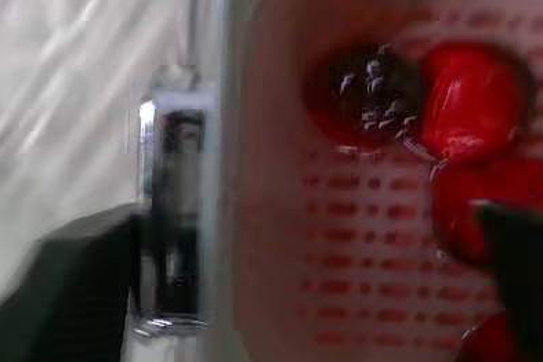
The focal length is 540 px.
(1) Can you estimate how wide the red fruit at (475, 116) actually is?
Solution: ~2.8 cm
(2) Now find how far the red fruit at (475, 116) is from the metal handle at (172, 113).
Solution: ~8.6 cm
